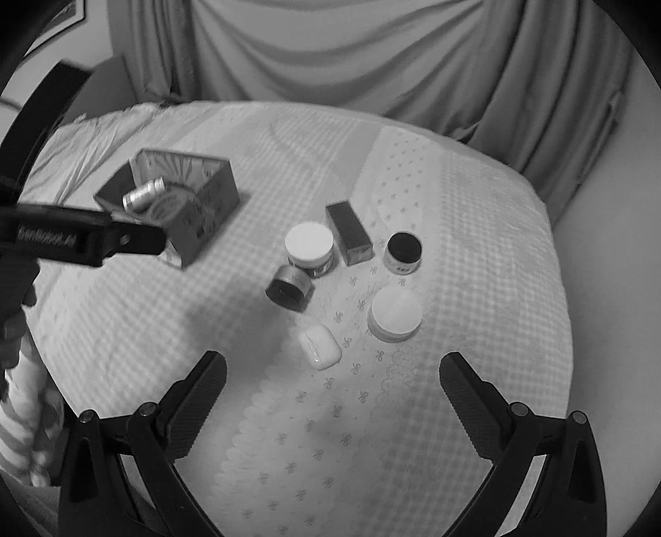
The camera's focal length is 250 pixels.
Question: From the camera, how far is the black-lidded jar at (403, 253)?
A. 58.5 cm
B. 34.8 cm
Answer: B. 34.8 cm

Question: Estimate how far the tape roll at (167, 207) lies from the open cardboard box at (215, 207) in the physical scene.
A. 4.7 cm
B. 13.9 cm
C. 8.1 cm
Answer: B. 13.9 cm

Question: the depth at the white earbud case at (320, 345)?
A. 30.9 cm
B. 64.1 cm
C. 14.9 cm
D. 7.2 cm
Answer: A. 30.9 cm

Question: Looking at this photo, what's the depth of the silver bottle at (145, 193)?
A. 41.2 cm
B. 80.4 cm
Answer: A. 41.2 cm

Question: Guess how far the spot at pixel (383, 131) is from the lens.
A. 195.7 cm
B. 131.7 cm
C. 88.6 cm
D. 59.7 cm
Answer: D. 59.7 cm

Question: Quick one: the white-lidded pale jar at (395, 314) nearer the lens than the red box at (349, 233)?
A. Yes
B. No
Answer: A. Yes

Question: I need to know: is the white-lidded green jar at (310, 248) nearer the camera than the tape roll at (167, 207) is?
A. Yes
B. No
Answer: A. Yes

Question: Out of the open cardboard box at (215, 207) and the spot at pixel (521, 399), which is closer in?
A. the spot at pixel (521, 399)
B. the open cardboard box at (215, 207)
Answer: A. the spot at pixel (521, 399)

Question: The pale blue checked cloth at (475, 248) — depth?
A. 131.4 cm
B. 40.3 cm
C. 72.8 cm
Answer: B. 40.3 cm

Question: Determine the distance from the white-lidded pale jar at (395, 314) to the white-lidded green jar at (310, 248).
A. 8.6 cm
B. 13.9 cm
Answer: B. 13.9 cm

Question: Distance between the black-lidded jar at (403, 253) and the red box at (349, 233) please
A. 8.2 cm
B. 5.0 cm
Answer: A. 8.2 cm

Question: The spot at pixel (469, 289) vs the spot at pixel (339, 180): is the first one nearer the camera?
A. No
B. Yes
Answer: B. Yes

